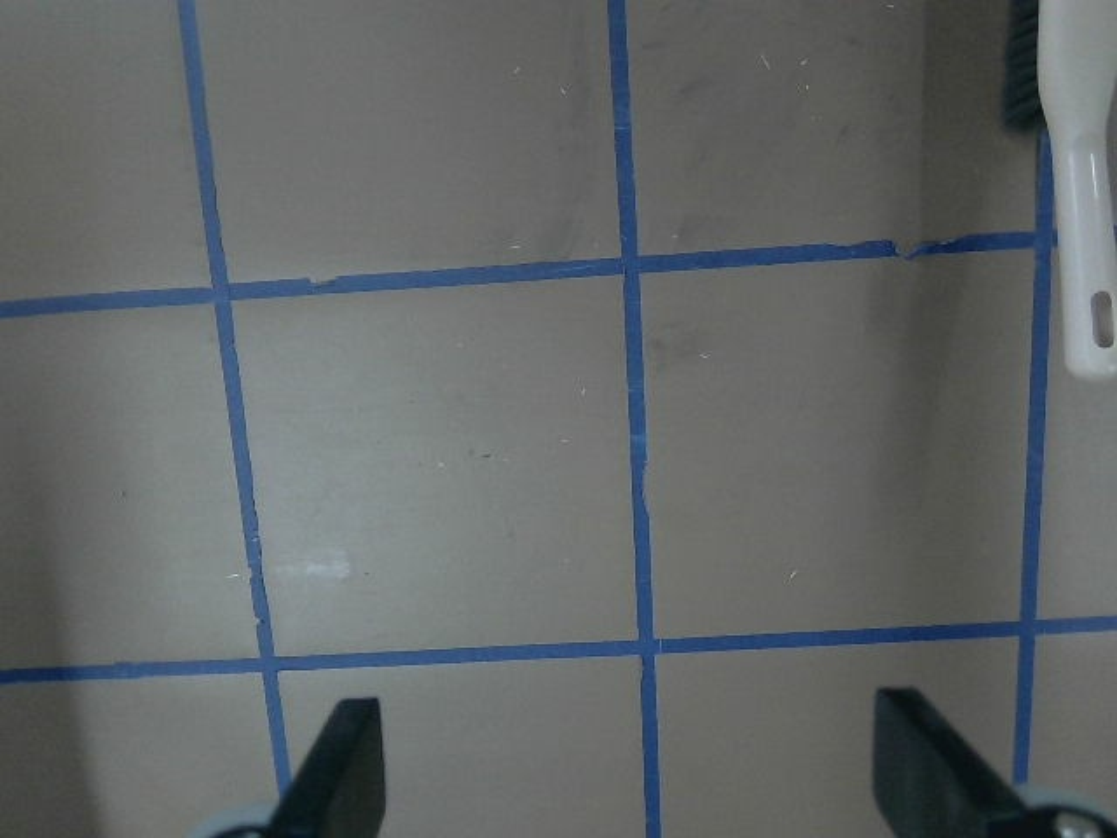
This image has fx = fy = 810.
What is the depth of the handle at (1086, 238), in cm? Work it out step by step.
True span ≈ 12.4 cm
Opposite edges: (1080, 133), (1095, 379)
Apparent span = √((1095 − 1080)² + (379 − 133)²) = 246 px
Depth = focal length × true span / apparent span = 810 × 12.4 / 246 = 40.8 cm
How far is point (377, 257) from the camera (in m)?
0.48
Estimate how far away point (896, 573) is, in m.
0.50
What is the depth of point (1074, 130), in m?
0.40
